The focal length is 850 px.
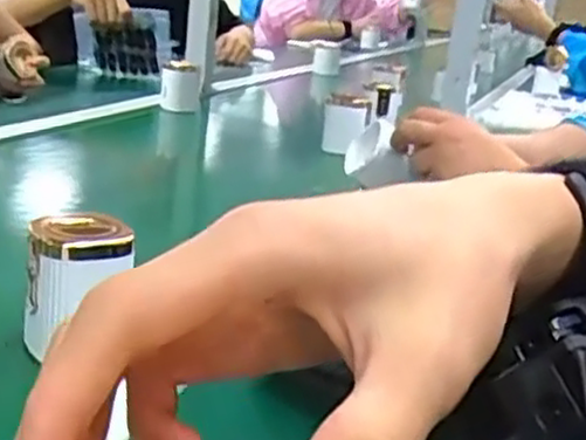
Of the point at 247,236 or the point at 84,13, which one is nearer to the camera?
the point at 247,236

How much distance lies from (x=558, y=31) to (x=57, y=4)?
116.2cm

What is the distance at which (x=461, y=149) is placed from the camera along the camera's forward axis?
27.69 inches

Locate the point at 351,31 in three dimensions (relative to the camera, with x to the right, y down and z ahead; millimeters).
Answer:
(182, -591, 2654)

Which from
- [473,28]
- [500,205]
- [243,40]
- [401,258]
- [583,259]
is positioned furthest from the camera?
[243,40]

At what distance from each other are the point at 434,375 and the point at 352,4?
9.078 feet

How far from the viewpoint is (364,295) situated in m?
0.21

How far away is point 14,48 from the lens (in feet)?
3.79

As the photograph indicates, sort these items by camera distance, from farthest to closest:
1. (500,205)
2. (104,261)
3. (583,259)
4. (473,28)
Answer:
(473,28) → (104,261) → (583,259) → (500,205)

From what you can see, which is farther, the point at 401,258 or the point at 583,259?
the point at 583,259

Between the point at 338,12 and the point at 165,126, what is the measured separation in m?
1.71

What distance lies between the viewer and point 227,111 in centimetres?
139.0

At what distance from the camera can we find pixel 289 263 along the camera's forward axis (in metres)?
0.20

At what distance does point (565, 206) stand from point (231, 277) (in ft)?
0.39

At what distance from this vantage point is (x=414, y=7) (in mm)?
2798

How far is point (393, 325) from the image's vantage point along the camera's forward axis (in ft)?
0.69

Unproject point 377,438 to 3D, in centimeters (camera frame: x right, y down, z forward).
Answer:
(1.9, 4.9, 19.2)

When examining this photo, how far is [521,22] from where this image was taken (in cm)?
196.6

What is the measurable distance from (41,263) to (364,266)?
0.877ft

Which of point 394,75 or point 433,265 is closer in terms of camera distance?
point 433,265

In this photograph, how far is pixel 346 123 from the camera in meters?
1.05

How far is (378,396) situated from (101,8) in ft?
4.19

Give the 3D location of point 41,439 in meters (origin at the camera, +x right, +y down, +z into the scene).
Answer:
(-0.054, 0.047, 0.179)
